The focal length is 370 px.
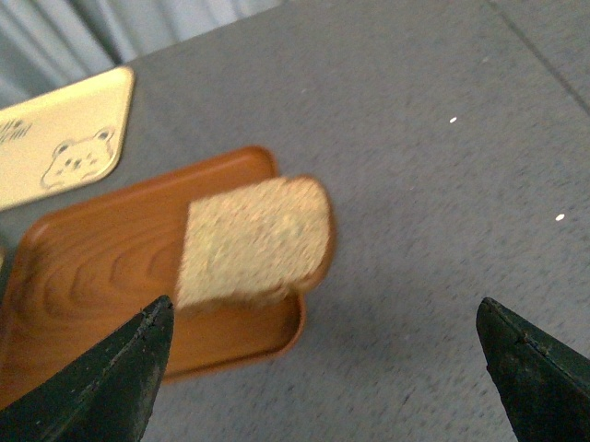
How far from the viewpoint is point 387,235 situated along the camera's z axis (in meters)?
0.310

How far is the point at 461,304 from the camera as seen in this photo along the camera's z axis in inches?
10.50

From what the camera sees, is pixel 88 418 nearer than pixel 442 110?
Yes

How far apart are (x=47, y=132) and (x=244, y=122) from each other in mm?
322

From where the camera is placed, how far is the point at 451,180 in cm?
32.0

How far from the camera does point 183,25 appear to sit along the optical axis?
559mm

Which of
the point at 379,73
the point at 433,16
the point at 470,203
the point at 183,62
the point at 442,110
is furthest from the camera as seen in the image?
the point at 183,62

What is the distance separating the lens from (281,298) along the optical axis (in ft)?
0.959

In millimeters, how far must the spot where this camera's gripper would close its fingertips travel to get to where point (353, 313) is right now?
192

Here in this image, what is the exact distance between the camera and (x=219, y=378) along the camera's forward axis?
0.283 m

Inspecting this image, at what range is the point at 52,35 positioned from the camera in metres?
0.540

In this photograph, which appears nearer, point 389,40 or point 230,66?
point 389,40

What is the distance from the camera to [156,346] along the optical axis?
8.8 cm

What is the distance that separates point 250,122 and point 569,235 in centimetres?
32.8

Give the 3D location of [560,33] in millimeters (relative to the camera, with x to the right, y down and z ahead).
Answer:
(274, -199, 377)

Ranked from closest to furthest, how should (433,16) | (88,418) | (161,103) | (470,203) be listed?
(88,418)
(470,203)
(433,16)
(161,103)

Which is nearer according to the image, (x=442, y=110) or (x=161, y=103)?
(x=442, y=110)

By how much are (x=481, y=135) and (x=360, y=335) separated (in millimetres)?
215

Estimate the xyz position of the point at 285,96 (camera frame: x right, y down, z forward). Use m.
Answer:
(-0.012, -0.154, 0.438)

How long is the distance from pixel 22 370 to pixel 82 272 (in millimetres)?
100

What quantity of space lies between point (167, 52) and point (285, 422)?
1.811 feet

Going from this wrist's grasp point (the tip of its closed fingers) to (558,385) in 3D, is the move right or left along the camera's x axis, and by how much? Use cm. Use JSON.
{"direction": "right", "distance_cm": 4.4}

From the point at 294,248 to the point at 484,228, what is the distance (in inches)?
5.98

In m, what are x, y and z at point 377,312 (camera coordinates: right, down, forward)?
(0.063, 0.067, 0.279)

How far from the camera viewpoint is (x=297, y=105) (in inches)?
16.70

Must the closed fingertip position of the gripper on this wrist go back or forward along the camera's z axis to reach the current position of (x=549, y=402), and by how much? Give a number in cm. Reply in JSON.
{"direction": "back", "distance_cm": 2.6}

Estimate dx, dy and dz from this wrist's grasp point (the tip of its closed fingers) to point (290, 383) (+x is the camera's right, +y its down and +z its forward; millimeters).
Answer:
(-11, 94, 169)
